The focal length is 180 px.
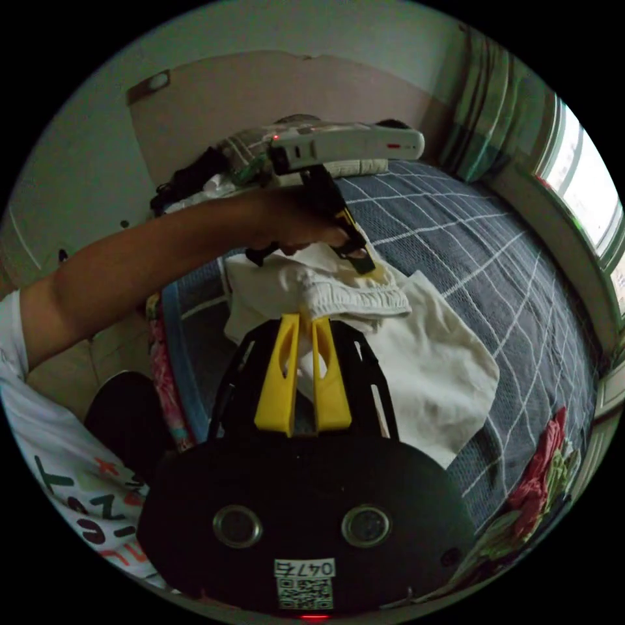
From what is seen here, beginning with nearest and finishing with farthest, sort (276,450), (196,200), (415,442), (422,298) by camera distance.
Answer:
(276,450) < (415,442) < (422,298) < (196,200)

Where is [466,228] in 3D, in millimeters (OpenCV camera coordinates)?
(567, -328, 484)

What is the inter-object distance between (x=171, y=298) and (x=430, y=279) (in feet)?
1.791

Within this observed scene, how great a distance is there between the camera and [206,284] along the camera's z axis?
0.314 meters

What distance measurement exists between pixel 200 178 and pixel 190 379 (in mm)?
645

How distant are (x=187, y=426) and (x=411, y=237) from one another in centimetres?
62.8

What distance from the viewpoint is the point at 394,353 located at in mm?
269

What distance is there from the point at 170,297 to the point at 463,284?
0.659 m

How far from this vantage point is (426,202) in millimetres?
533

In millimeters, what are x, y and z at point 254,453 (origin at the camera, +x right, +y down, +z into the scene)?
(-18, 41, 44)

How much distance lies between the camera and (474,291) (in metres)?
0.347

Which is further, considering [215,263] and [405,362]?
[215,263]

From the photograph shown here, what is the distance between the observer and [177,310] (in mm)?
289

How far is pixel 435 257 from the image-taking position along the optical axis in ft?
1.265

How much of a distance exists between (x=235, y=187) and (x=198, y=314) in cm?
45.1

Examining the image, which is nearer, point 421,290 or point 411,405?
point 411,405

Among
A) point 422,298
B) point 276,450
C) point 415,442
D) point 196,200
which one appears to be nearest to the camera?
point 276,450

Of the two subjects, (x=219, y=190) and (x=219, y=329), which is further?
(x=219, y=190)

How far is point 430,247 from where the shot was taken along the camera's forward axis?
0.402 meters

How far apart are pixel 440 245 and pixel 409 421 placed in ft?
1.471

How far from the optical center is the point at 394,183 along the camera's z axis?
1.898 feet

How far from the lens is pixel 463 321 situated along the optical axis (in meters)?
0.310

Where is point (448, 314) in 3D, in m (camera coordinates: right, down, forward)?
(0.242, -0.004, 0.275)
